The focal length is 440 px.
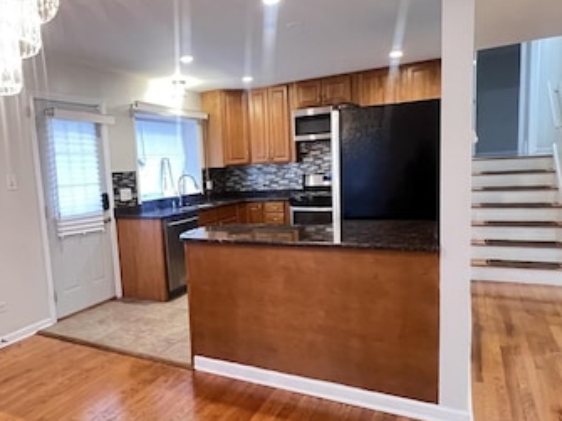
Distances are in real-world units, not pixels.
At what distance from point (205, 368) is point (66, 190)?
6.99 feet

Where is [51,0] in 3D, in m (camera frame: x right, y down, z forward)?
(-0.92, -0.84, 1.64)

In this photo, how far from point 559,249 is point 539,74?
3.42 m

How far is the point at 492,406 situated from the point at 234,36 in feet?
9.89

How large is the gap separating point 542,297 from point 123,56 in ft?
14.1

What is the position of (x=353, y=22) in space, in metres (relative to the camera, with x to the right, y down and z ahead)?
(0.50, -1.42, 3.51)

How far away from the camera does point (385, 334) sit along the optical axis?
2.37 meters

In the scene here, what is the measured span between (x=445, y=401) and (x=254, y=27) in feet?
9.02

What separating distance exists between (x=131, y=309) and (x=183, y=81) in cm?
267

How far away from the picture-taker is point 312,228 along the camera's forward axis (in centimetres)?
280

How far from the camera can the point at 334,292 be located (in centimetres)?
244

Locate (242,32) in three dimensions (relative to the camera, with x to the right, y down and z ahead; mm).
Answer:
(-336, -1387, 3473)

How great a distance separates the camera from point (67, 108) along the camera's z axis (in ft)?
12.3

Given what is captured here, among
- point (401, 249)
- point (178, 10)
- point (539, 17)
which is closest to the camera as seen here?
point (401, 249)

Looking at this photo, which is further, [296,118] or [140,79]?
[296,118]

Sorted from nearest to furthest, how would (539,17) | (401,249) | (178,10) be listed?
(401,249) < (178,10) < (539,17)

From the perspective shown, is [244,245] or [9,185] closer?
[244,245]

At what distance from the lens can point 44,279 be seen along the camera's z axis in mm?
3497

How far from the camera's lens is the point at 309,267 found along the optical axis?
248 centimetres

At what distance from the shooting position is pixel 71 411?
2271 mm

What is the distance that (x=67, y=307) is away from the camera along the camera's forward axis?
375 centimetres

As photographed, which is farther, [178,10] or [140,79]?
[140,79]

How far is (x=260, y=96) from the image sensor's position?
5.75 metres
